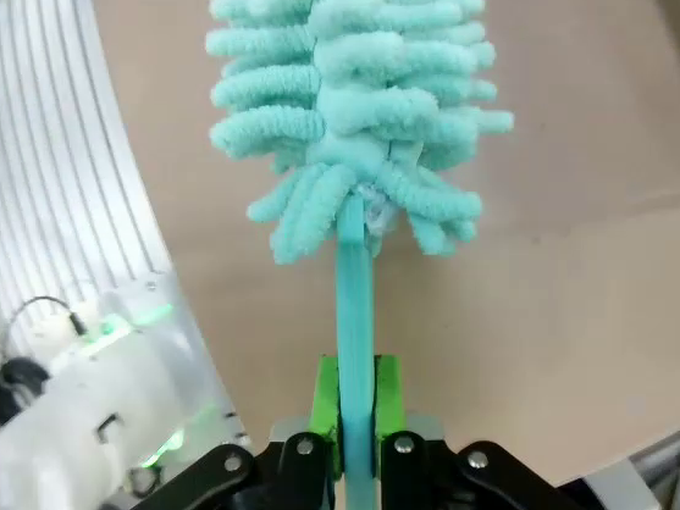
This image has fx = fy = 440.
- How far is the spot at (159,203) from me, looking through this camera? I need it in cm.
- It's 32.6 cm away.
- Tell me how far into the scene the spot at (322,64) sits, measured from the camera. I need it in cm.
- 9.9 cm.
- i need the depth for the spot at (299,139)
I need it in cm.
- Roughly 10.6 cm from the viewpoint.
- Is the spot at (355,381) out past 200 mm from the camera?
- no
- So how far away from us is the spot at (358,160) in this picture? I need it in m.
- Close to 0.103 m.
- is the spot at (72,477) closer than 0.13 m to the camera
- no
